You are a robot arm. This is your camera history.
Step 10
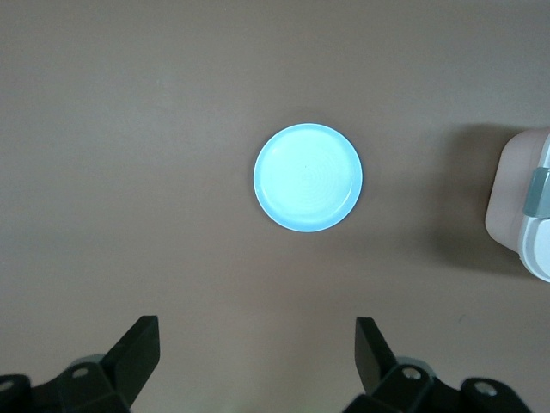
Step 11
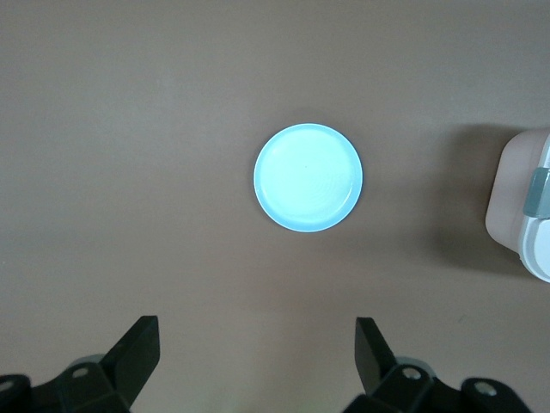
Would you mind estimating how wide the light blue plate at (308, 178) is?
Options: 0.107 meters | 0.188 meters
0.188 meters
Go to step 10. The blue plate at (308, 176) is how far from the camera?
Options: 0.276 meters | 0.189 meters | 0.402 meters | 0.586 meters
0.586 meters
